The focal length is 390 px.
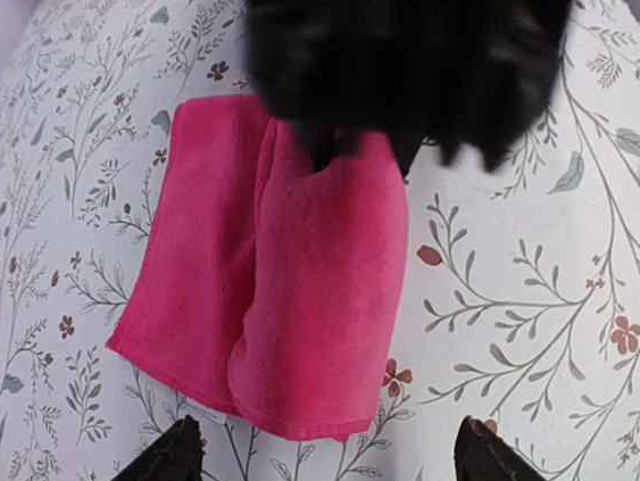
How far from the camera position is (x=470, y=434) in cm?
8.3

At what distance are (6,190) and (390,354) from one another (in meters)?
0.376

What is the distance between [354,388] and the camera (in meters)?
0.118

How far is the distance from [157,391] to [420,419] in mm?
134

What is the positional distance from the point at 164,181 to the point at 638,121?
0.262 m

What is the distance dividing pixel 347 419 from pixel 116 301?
6.29 inches

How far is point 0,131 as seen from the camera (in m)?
0.339

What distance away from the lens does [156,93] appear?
0.248 meters

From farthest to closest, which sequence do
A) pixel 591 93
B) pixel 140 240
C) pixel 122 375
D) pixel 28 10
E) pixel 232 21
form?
pixel 28 10, pixel 232 21, pixel 140 240, pixel 122 375, pixel 591 93

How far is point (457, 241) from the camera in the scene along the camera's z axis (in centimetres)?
16.0

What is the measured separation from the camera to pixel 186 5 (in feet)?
0.903

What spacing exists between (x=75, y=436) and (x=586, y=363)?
28.4cm

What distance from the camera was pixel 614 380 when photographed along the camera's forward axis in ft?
0.401

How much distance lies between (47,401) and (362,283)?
0.241 m

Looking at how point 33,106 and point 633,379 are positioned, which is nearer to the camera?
point 633,379

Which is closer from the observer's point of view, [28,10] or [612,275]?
[612,275]

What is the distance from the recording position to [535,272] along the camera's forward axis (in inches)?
5.75

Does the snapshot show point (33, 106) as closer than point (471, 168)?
No

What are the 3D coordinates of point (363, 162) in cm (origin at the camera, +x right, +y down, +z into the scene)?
(1.5, -2.7, 12.9)

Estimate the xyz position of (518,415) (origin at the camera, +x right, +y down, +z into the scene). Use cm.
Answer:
(8.1, 7.1, 13.2)

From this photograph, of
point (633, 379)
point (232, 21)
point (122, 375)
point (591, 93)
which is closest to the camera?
point (633, 379)

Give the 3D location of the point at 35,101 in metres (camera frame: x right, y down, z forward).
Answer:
(-0.305, -0.149, 0.321)

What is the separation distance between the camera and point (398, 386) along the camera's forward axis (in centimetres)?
15.1
